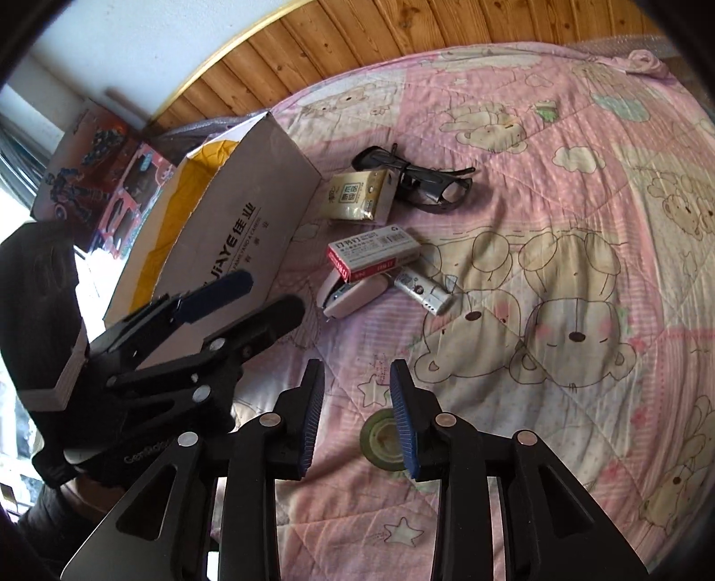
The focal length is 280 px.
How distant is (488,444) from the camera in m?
0.067

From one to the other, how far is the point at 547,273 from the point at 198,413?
0.229 meters

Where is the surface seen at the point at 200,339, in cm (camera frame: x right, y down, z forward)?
(-14.5, 4.1, 22.9)

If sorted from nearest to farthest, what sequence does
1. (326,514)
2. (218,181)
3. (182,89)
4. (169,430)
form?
(169,430)
(326,514)
(218,181)
(182,89)

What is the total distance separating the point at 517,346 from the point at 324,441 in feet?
0.545

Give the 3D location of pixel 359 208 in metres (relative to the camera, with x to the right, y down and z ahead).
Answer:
(0.006, -0.082, 0.247)

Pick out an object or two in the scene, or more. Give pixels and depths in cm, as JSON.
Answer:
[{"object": "tape roll", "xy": [380, 439], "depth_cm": 17.5}]

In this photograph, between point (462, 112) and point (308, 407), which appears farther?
point (462, 112)

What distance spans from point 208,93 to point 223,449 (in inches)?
31.37

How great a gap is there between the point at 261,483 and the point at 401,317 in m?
0.179

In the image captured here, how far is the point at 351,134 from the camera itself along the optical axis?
14.00 inches

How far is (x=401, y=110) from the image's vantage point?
0.329 meters

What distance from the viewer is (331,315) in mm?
235

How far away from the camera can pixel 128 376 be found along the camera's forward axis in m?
0.088

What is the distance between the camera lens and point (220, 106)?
54.4cm

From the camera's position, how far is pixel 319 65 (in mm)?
430

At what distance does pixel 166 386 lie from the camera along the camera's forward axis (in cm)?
9.1

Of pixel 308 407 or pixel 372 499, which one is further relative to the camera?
pixel 372 499
